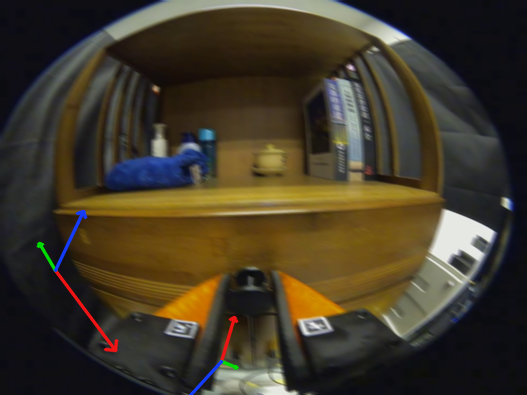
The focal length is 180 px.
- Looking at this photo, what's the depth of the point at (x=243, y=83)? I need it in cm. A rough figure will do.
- 46 cm
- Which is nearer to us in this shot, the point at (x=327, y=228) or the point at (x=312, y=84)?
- The point at (x=327, y=228)
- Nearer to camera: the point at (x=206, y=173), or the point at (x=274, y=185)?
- The point at (x=274, y=185)
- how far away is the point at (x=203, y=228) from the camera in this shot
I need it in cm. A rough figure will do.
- 14 cm
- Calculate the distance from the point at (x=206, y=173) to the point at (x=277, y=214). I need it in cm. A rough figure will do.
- 33 cm
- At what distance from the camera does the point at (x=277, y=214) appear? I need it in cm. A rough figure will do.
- 15 cm
